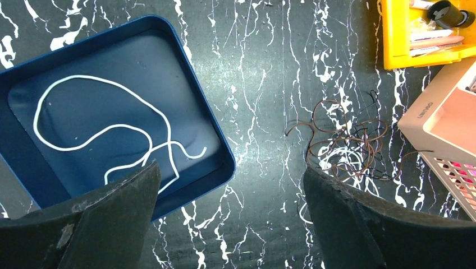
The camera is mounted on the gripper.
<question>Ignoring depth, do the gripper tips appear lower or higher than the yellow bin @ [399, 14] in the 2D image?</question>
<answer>lower</answer>
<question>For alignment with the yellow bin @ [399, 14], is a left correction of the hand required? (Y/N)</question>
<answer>N</answer>
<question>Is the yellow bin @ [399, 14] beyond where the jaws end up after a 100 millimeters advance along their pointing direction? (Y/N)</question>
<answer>Y</answer>
